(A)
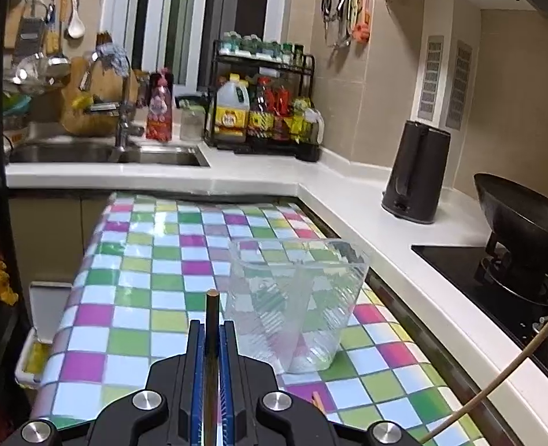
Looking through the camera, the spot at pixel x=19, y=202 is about 29.7 inches away.
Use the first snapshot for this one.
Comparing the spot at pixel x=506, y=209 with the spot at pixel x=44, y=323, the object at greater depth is the spot at pixel x=44, y=323.
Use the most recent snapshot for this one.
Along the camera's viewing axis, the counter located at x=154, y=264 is 21.9 inches out.
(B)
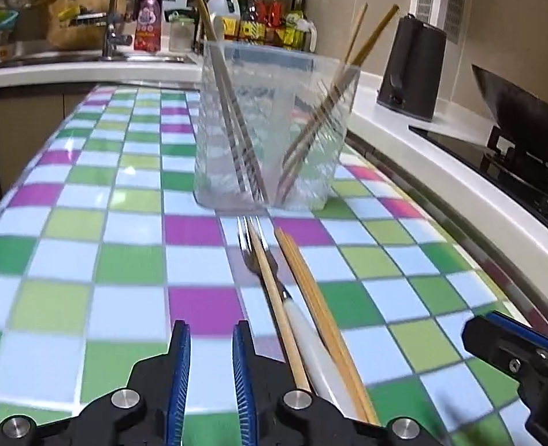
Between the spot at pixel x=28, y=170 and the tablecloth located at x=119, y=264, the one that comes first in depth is the tablecloth located at x=119, y=264.
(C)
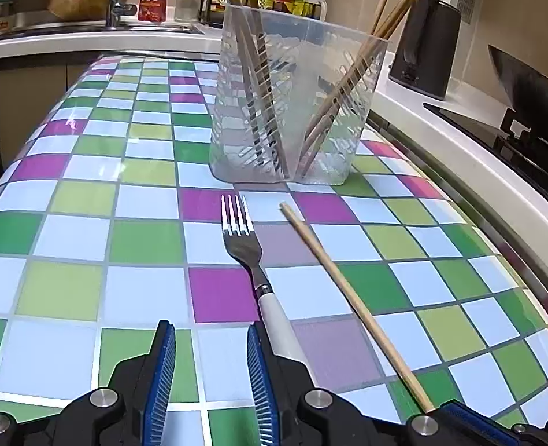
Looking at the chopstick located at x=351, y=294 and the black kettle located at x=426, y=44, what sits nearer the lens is the chopstick.
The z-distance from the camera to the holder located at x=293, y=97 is 11.5 inches.
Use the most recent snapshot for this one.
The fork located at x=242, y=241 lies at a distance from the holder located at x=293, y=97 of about 5.3 inches.
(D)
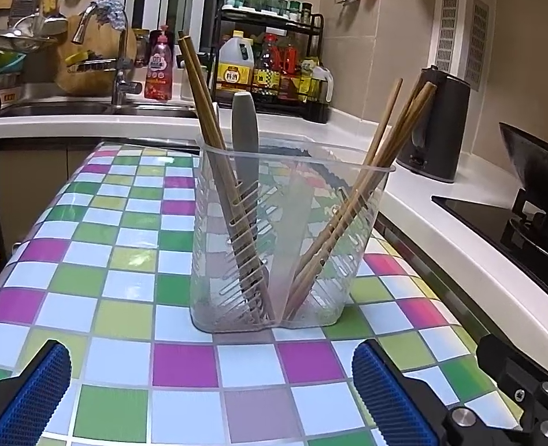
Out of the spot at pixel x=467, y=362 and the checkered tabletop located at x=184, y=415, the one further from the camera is the spot at pixel x=467, y=362.
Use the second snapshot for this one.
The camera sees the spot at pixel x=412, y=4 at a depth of 38.5 inches.
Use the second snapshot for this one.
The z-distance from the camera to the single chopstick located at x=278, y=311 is 8.6 inches.
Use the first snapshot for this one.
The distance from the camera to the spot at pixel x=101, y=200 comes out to 32.8 inches.
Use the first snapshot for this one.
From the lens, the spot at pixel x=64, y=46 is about 42.3 inches away.
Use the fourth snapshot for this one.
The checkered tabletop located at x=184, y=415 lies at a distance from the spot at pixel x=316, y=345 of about 5.1 inches.
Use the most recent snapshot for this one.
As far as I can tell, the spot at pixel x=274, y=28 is 48.4 inches from the camera.
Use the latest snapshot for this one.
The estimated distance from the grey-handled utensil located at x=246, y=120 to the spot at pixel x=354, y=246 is 5.5 inches.
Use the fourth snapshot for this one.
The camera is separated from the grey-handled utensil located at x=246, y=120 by 8.8 inches.
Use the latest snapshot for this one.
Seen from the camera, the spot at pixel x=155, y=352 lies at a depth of 9.7 inches.
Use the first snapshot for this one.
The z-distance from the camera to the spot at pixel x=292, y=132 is 53.7 inches.
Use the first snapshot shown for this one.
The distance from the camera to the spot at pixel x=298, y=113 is 53.3 inches.
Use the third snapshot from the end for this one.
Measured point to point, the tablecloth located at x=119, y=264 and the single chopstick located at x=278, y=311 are 4.6 inches apart.
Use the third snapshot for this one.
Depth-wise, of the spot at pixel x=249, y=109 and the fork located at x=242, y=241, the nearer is the fork located at x=242, y=241.
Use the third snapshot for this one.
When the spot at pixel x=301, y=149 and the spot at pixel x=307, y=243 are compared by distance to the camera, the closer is the spot at pixel x=307, y=243.
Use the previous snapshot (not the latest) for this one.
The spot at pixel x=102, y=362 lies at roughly 5.7 inches from the camera.
